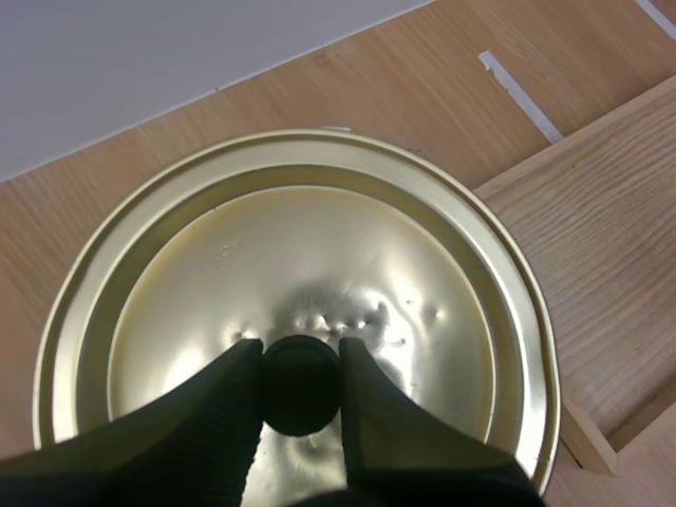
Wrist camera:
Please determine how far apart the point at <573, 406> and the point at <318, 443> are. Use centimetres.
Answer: 14.8 cm
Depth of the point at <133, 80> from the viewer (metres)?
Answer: 0.264 m
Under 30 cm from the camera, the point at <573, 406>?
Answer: yes
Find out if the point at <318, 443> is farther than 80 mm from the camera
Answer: yes
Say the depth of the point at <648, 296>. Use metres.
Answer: 0.250 m
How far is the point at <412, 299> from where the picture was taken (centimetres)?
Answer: 14.9 cm
